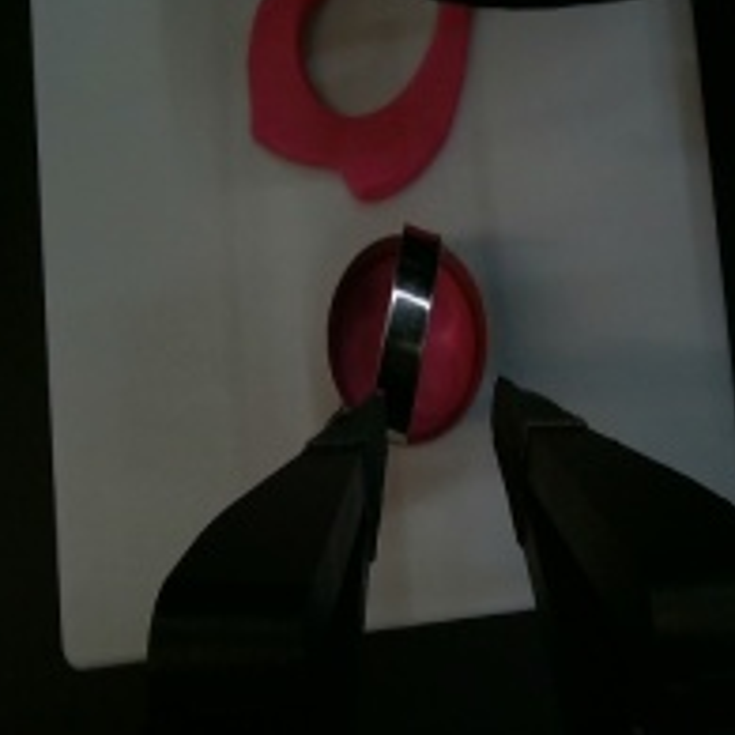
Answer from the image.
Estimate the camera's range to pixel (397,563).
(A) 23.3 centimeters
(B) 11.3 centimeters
A
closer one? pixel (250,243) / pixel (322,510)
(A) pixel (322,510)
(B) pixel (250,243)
A
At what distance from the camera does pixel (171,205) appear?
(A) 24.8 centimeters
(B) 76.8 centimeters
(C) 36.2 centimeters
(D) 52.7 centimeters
A
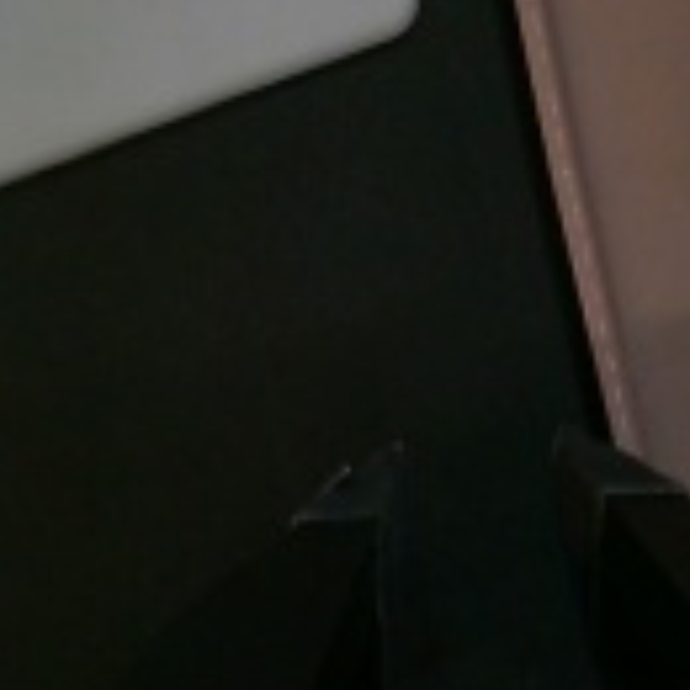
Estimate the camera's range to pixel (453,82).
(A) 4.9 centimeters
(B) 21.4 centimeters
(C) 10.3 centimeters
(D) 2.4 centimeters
B
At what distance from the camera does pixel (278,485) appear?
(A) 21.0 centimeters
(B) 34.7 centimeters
A
